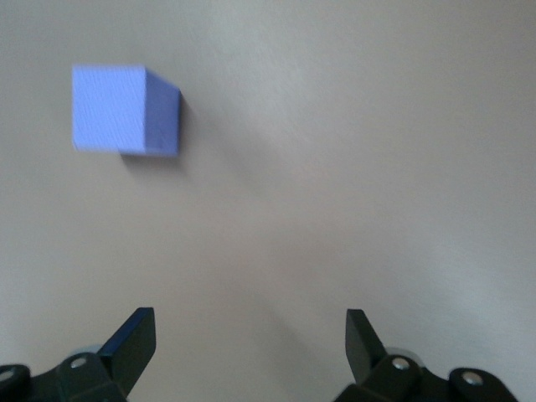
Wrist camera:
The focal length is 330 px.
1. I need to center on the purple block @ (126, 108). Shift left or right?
left
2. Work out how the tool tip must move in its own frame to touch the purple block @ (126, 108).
9.8 cm to the left, 12.7 cm up, 8.8 cm forward
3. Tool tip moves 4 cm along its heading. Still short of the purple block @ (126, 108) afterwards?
yep
